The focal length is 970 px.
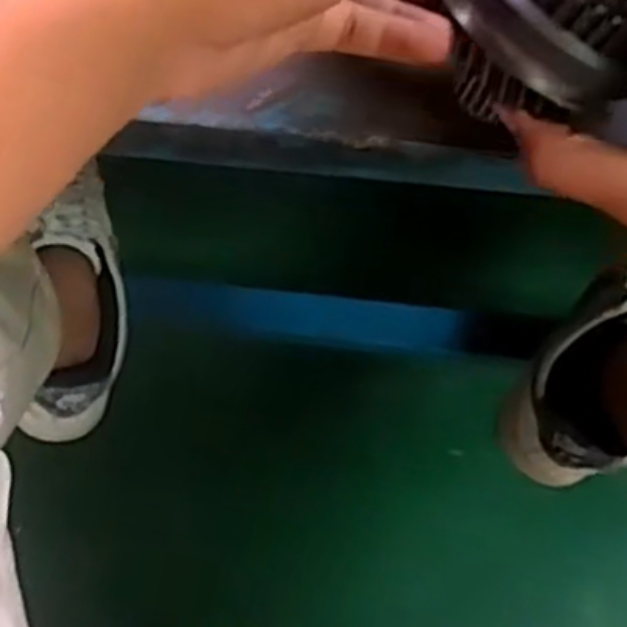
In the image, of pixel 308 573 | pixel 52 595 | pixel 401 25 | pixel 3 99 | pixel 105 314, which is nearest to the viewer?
pixel 3 99

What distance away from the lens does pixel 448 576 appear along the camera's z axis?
1.079 metres

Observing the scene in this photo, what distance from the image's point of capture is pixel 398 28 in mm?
346

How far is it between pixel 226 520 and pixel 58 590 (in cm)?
17.7

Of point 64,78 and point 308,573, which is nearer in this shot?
point 64,78

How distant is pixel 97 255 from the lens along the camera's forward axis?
0.725 metres

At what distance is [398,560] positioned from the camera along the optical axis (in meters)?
1.075

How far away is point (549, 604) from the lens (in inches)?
42.06

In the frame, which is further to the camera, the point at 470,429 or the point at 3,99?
the point at 470,429

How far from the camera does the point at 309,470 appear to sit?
3.420ft

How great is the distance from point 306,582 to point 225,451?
6.47 inches

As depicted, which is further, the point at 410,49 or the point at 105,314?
the point at 105,314

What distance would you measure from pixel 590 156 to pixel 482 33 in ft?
0.188

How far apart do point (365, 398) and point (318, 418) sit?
0.177ft

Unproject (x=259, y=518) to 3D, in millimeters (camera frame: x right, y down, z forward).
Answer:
(-58, 206, 1023)

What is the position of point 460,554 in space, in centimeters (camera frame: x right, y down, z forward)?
(14.8, 24.6, 107.9)

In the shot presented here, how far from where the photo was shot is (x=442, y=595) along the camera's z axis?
107.5cm

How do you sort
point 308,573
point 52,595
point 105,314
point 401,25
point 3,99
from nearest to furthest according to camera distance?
point 3,99 → point 401,25 → point 105,314 → point 52,595 → point 308,573

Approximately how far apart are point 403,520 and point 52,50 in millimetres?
895

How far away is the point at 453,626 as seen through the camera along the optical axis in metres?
1.074

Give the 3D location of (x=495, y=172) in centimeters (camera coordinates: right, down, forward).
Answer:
(7.3, -5.8, 40.4)

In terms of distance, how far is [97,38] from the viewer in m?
0.245

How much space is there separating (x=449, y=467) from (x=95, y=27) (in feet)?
2.910
